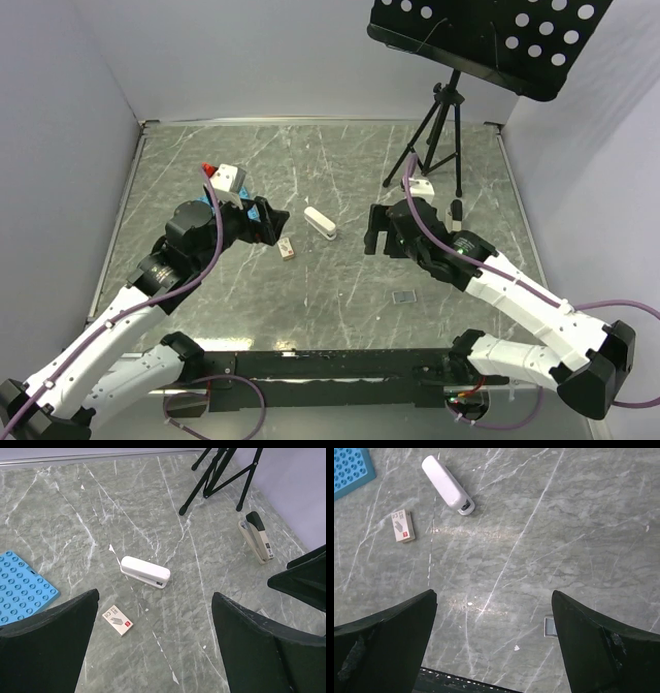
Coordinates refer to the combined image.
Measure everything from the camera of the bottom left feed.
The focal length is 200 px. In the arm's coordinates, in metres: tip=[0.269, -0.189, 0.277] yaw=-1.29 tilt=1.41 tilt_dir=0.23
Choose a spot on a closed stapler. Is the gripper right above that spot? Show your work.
Closed stapler: at (145, 572)
Going straight down, the gripper lands at: (119, 649)
Error right in the picture ≈ 0.030 m
Error up in the picture ≈ 0.141 m
Picture right, in the arm's axes = (cos(yaw), sin(yaw)) = (cos(-1.29), sin(-1.29)) = (0.277, -0.961)
Picture up, in the arm's axes = (-sin(yaw), cos(yaw)) = (0.961, 0.277)
Move = error right × picture right + error up × picture up = 0.030 × (0.277, -0.961) + 0.141 × (0.961, 0.277) = (0.144, 0.010) m
Target = tip + move = (0.269, -0.189) + (0.144, 0.010) = (0.413, -0.179) m
Length of the move = √(0.144² + 0.010²) = 0.144 m
Lined up (within 0.02 m)? 0.144 ≥ 0.02, so no
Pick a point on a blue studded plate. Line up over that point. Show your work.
Blue studded plate: at (23, 588)
Going straight down, the gripper lands at: (119, 649)
Error right in the picture ≈ -0.183 m
Error up in the picture ≈ 0.088 m
Picture right, in the arm's axes = (cos(yaw), sin(yaw)) = (cos(-1.29), sin(-1.29)) = (0.277, -0.961)
Picture up, in the arm's axes = (-sin(yaw), cos(yaw)) = (0.961, 0.277)
Move = error right × picture right + error up × picture up = -0.183 × (0.277, -0.961) + 0.088 × (0.961, 0.277) = (0.034, 0.200) m
Target = tip + move = (0.269, -0.189) + (0.034, 0.200) = (0.303, 0.011) m
Length of the move = √(0.034² + 0.200²) = 0.203 m
Lined up to begin with (within 0.02 m)? 0.203 ≥ 0.02, so no
